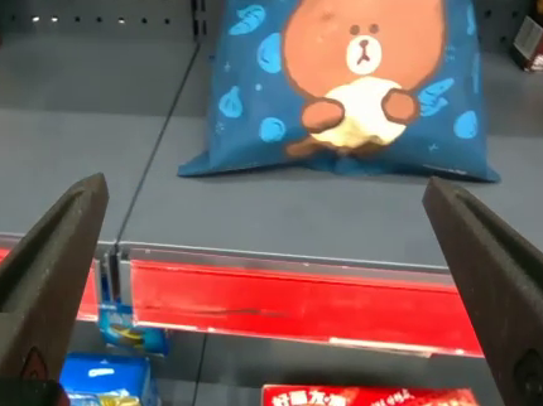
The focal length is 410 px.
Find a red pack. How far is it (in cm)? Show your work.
Location: (368, 405)
Endpoints: (262, 402), (477, 402)
Apparent size = 477 - 262 = 215 px
Real size ≈ 23.9 cm
Distance = focal length * real size / apparent size = 410 * 23.9 / 215 = 45.6 cm
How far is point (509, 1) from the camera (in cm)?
38.3
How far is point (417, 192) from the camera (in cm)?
26.5
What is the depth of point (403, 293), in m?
0.220
